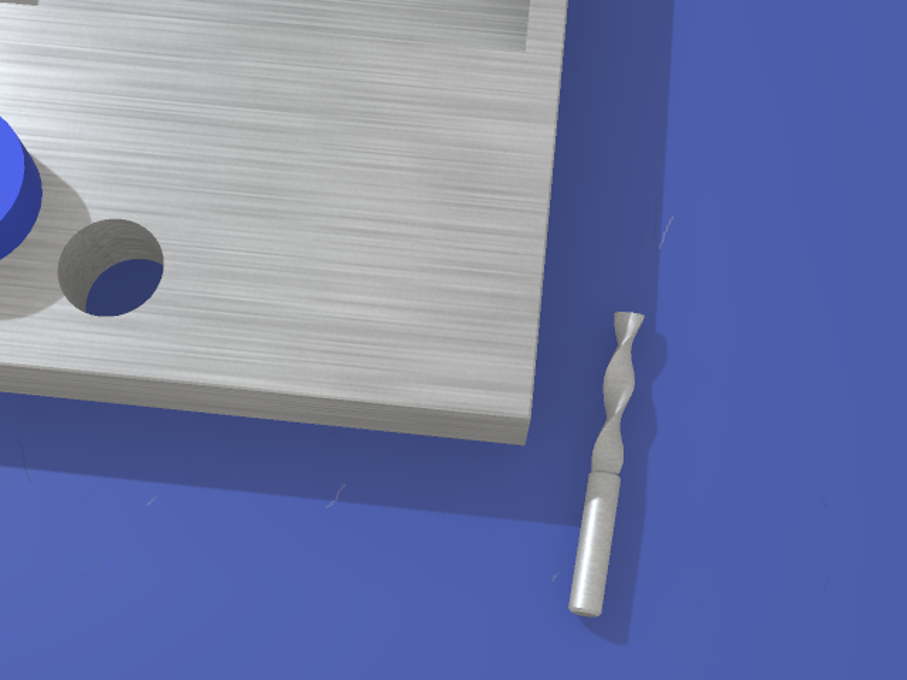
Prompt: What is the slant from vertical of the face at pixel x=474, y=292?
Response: 90 deg

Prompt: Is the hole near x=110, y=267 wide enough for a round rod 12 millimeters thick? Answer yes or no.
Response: yes

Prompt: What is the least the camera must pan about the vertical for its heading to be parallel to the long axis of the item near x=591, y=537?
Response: 10 deg

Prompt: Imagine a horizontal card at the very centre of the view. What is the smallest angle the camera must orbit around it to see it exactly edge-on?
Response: 71 deg

